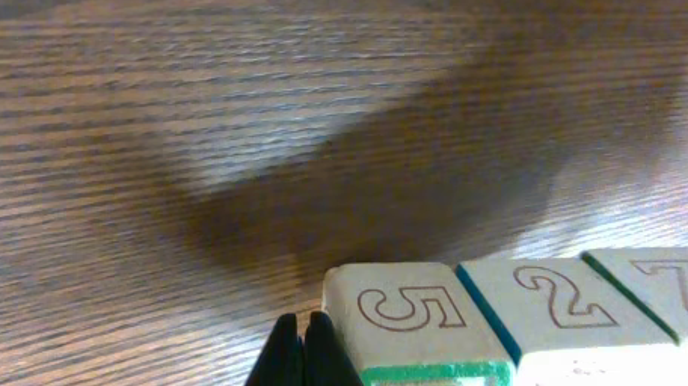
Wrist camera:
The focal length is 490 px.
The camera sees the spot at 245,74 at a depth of 8.4 centimeters.
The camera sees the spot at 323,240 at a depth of 10.7 centimeters.
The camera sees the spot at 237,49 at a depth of 8.1 centimeters.
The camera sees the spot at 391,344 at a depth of 8.6 centimeters.
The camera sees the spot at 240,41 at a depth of 8.1 centimeters.
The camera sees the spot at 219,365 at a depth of 10.7 centimeters.
